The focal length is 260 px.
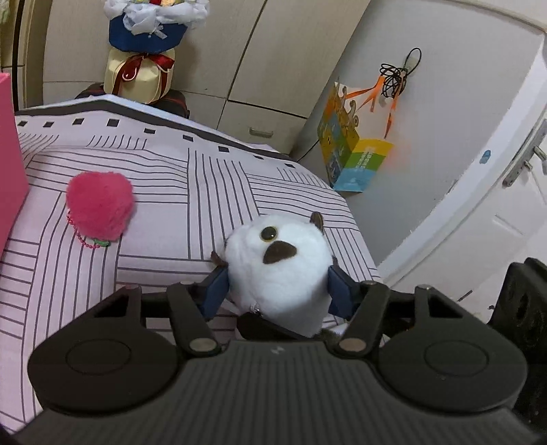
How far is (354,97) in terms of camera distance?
0.591m

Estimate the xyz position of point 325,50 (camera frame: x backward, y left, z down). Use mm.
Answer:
(-784, -181, -583)

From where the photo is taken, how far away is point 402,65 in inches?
22.84

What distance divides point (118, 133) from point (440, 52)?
2.357 ft

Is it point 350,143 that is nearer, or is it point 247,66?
point 350,143

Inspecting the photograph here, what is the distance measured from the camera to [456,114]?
43.3 cm

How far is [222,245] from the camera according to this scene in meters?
0.210

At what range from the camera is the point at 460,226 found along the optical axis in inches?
21.22

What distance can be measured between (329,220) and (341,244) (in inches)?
1.50

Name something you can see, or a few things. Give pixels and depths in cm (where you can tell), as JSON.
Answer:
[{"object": "white door", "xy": [506, 212]}, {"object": "pink fluffy ball", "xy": [99, 205], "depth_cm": 15.1}, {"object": "colourful paper bag", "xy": [351, 154], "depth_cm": 57.9}, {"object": "bouquet", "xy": [143, 41], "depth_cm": 41.3}, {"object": "white plush toy", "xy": [280, 270], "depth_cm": 13.6}, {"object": "striped bed", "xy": [191, 178], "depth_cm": 26.0}]

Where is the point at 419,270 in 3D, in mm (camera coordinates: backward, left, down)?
(-665, -432, 177)

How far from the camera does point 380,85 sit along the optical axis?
1.790 ft

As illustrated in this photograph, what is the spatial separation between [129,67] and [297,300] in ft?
2.062

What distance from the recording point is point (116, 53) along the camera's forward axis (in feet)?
1.474

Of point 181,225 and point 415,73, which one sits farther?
point 415,73

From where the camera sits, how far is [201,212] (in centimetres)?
22.7

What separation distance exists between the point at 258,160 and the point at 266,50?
0.599 meters

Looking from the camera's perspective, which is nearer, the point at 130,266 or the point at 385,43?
the point at 130,266
